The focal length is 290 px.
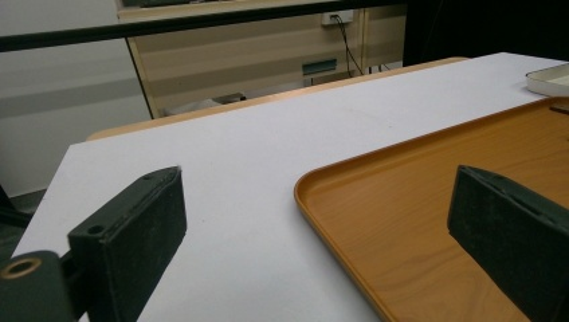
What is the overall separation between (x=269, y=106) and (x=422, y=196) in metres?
0.27

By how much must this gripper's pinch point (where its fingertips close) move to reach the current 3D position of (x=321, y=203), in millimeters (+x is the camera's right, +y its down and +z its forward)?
(19, 27, 117)

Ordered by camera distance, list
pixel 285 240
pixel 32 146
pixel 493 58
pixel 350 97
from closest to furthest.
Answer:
pixel 285 240
pixel 350 97
pixel 493 58
pixel 32 146

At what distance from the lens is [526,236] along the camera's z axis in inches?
2.64

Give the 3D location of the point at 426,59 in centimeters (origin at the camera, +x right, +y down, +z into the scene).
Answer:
(68.2, -48.2, 138.5)

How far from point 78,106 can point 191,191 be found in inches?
47.62

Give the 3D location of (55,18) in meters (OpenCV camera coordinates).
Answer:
(-0.825, -0.514, 1.041)

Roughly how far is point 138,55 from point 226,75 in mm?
380

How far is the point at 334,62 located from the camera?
5.180 feet

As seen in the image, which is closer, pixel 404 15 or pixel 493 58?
pixel 493 58

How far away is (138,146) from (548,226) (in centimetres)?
36.9

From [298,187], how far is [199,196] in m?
0.09

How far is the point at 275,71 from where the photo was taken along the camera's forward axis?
1482 mm

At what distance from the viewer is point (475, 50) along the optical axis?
1.16m

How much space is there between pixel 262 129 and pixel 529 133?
11.31 inches

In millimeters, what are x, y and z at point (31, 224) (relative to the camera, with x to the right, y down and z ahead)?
(-207, 53, 236)

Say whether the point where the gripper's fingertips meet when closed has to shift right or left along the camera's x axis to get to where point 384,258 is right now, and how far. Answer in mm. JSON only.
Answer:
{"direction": "right", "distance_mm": 51}

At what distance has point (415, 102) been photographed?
0.40 m

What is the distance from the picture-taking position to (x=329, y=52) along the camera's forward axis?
1.54 metres

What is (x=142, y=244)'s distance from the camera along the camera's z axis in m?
0.07

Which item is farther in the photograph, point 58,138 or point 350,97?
point 58,138

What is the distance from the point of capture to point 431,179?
243 mm

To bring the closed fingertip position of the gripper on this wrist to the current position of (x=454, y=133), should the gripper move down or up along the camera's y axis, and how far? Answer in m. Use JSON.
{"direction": "up", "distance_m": 0.034}

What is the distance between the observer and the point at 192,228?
0.22m

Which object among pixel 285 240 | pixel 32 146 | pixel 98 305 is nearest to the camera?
pixel 98 305

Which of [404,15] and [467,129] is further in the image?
[404,15]

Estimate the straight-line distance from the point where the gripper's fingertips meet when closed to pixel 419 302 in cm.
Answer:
9.9
